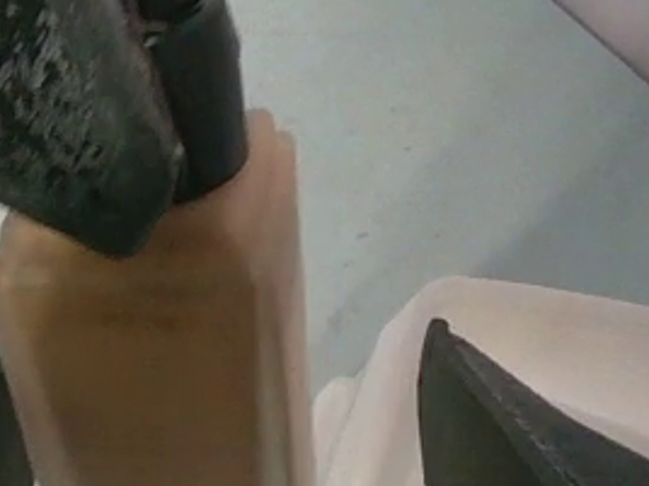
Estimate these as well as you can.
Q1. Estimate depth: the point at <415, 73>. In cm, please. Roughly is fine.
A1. 61 cm.

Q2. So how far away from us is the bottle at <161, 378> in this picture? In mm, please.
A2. 113 mm.

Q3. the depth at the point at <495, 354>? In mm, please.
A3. 293 mm.

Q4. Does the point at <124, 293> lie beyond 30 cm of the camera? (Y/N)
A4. N.

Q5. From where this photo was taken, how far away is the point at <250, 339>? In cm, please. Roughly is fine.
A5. 11 cm.

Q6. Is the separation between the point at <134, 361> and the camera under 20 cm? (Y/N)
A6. Y.

